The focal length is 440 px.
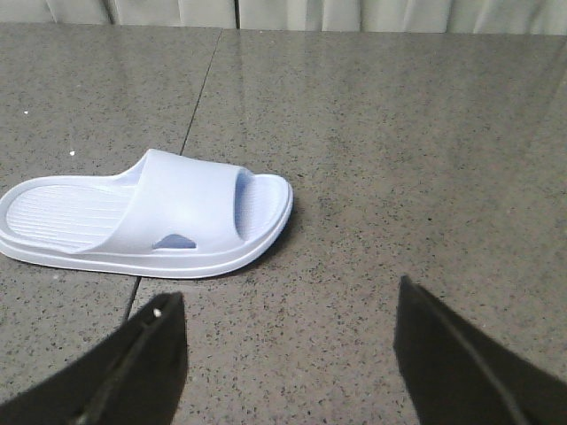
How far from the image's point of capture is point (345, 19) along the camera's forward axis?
66.5 centimetres

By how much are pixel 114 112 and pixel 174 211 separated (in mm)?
241

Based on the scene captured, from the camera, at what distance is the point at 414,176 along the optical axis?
1.392ft

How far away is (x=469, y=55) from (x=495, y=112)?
5.91 inches

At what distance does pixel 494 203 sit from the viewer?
396 mm

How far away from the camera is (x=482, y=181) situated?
0.419m

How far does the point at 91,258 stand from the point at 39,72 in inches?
14.58

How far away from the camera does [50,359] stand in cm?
28.7

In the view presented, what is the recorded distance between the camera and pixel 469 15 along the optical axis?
0.660 meters

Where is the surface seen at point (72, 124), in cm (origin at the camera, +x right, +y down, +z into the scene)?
(-23.1, -8.6, 48.7)

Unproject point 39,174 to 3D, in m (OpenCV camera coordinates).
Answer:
(-0.232, -0.026, 0.423)

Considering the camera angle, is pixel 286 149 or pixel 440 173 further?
pixel 286 149

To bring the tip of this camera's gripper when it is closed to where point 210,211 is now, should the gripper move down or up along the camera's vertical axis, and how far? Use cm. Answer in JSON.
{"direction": "up", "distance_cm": 2.5}

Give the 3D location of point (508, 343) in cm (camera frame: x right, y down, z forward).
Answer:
(15.4, 9.6, 29.7)

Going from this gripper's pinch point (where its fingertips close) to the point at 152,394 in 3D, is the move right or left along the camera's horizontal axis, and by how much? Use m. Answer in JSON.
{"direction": "left", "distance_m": 0.030}

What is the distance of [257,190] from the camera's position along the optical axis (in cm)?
37.3

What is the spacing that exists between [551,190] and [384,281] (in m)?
0.201

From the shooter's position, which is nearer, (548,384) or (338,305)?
(548,384)

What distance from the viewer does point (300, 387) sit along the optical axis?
27.5 cm

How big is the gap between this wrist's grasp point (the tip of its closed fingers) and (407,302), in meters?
0.031

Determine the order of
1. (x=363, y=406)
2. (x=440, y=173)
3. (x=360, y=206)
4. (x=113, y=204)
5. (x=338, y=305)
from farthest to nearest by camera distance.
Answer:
(x=440, y=173) → (x=360, y=206) → (x=113, y=204) → (x=338, y=305) → (x=363, y=406)

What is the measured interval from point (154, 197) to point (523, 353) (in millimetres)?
276

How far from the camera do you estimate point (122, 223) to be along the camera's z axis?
1.018ft

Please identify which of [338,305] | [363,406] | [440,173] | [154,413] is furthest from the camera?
[440,173]

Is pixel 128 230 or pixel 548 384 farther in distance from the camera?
pixel 128 230

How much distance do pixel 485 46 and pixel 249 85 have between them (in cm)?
35.6

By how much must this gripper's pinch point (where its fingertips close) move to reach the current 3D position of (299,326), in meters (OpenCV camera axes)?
(0.010, 0.055, 0.189)
